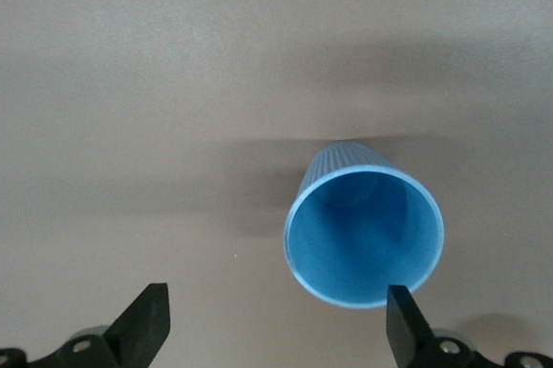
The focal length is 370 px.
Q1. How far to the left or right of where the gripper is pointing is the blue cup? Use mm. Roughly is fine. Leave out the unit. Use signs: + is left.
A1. -56

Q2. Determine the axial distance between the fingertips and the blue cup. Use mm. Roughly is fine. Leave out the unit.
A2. 99

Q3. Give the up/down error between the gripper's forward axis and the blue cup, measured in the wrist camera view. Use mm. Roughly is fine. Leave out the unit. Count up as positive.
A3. 7

